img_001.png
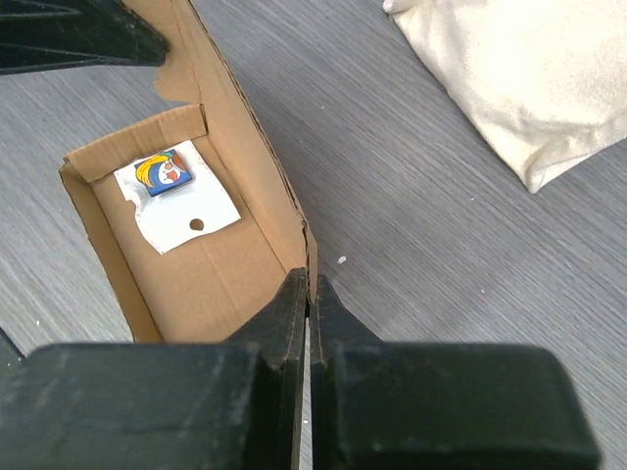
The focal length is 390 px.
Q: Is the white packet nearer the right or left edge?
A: left
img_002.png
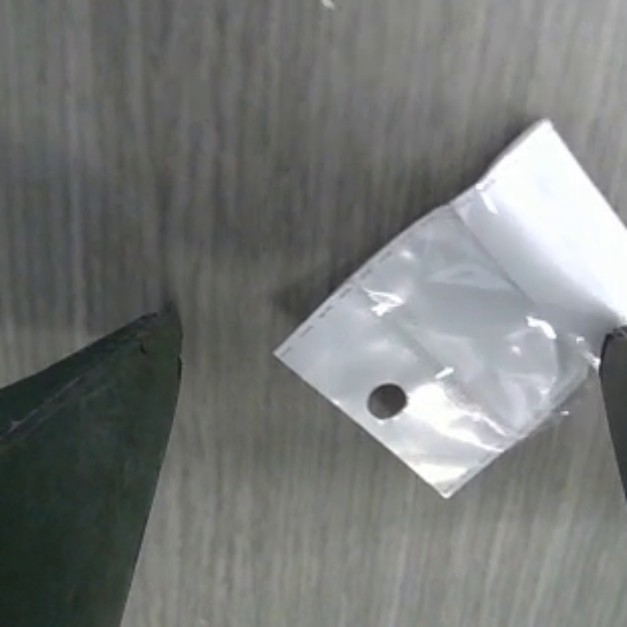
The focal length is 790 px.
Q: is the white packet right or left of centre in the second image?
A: right
